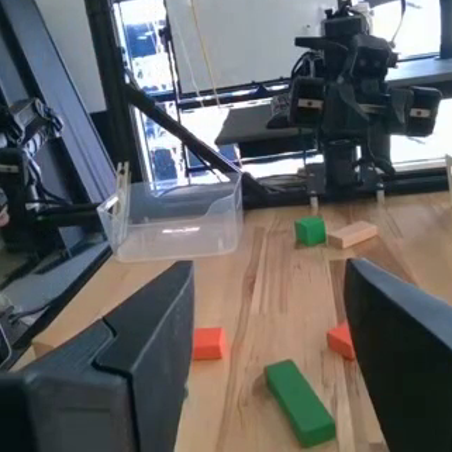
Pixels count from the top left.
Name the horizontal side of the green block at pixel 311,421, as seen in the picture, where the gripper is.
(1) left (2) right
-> 1
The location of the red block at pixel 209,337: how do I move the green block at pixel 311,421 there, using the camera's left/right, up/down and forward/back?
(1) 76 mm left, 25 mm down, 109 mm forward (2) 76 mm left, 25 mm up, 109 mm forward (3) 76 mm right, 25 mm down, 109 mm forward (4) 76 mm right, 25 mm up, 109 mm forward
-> 2
